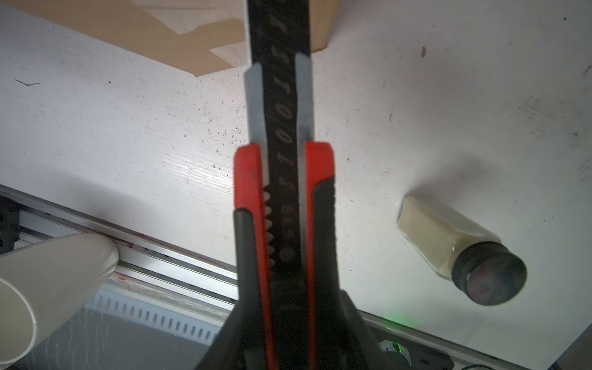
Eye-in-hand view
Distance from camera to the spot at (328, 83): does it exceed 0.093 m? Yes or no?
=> Yes
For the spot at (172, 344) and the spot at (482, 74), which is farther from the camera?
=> It's the spot at (172, 344).
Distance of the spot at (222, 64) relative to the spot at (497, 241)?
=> approx 0.263 m
